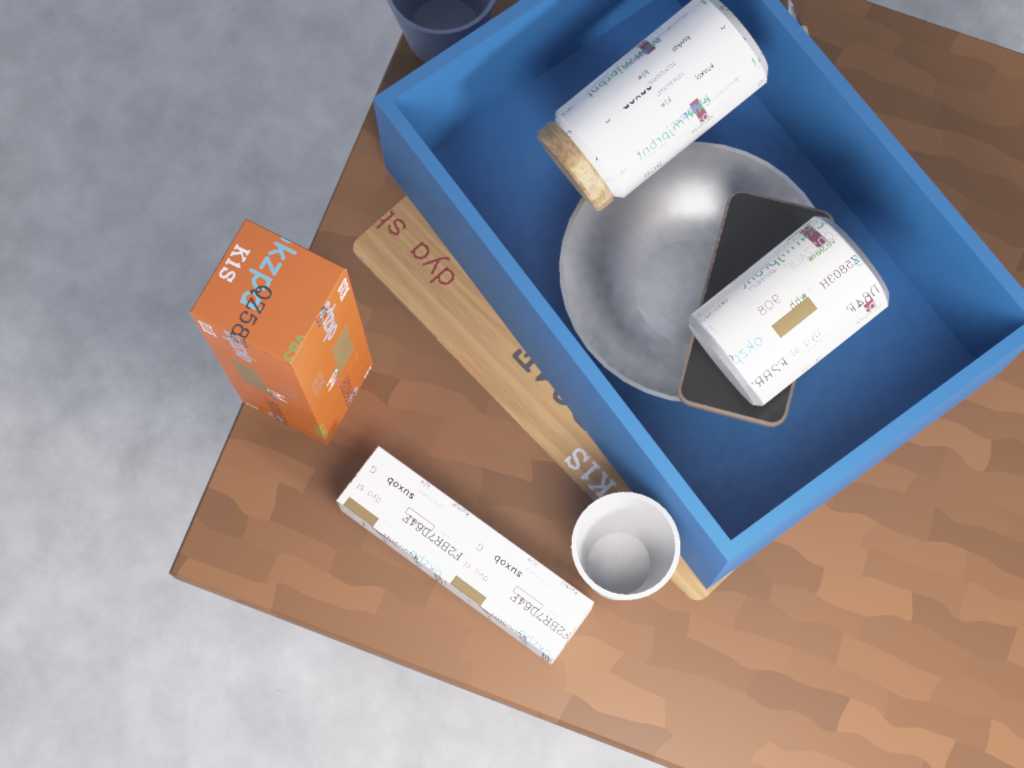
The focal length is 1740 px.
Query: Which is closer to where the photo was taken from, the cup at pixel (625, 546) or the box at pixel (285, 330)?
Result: the box
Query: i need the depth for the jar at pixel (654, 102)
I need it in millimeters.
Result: 1125 mm
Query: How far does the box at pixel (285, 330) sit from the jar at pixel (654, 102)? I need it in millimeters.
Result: 295 mm
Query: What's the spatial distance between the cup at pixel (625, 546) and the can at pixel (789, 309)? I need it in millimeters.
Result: 211 mm
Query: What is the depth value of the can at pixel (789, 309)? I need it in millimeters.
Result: 1076 mm
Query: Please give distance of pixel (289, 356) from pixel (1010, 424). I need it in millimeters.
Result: 520 mm
